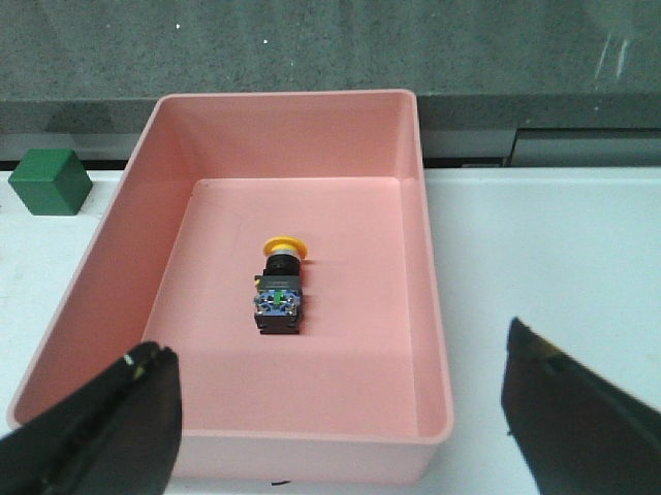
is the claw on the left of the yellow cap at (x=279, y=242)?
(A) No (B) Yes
(A)
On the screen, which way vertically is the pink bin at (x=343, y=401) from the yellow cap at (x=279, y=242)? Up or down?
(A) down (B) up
(A)
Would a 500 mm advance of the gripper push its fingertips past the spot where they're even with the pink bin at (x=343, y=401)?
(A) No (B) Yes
(B)
